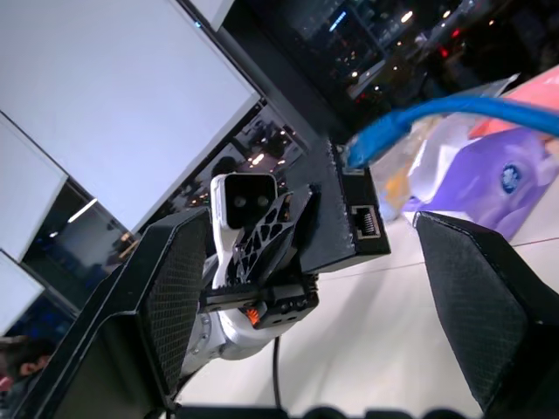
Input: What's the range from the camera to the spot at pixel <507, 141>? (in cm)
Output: 34.2 cm
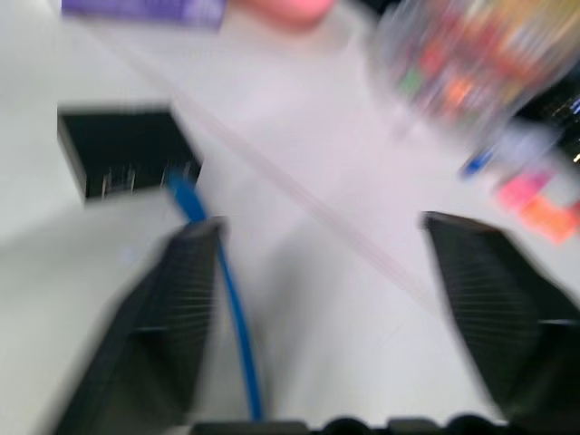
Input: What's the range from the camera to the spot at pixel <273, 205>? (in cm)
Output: 21.5 cm
